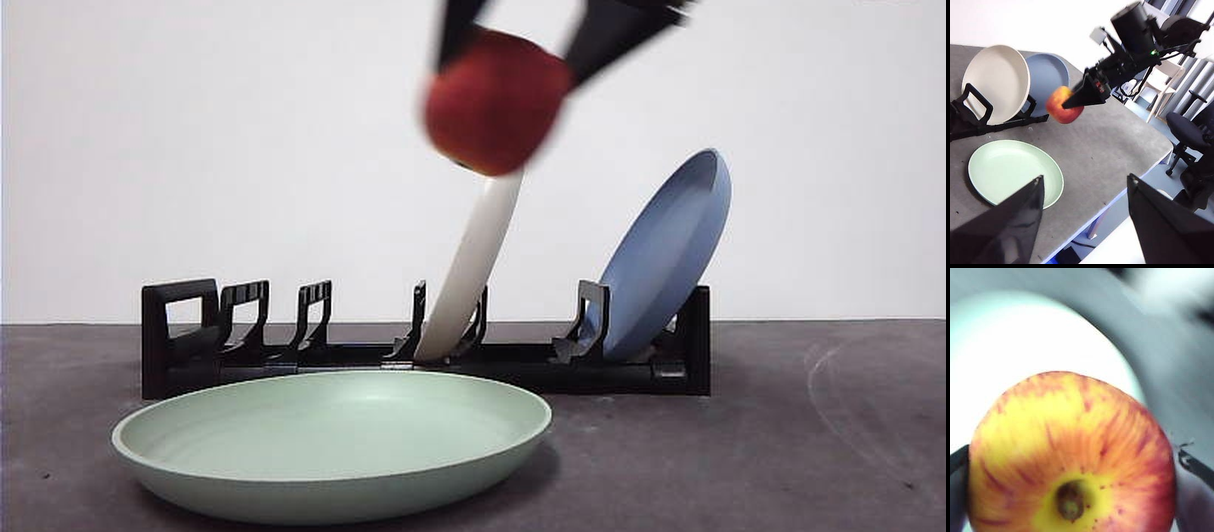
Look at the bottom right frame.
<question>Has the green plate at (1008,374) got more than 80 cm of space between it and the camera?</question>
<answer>Nope</answer>
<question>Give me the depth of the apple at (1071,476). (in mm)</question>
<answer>Approx. 107 mm</answer>
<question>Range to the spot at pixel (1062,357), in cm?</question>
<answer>Approx. 32.2 cm</answer>
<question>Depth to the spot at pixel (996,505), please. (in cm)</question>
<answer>Approx. 10.7 cm</answer>
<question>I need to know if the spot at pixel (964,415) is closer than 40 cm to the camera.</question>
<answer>Yep</answer>
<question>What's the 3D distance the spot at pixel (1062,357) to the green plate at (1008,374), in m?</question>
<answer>Approx. 0.049 m</answer>
